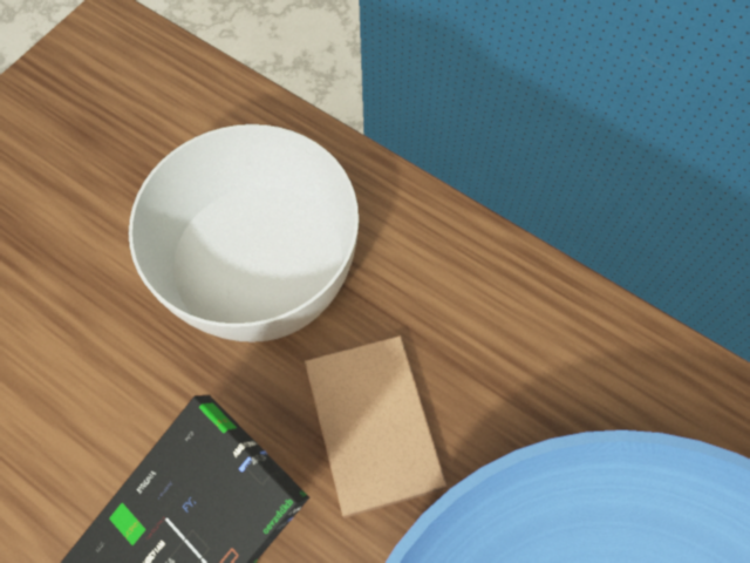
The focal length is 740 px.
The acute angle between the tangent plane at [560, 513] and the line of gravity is 49°.
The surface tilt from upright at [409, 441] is 90°.
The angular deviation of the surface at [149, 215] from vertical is 8°.
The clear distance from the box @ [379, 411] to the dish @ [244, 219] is 17 mm.
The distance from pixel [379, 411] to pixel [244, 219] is 142 mm.
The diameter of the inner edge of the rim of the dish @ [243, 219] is 116 mm.
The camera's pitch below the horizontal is 66°.
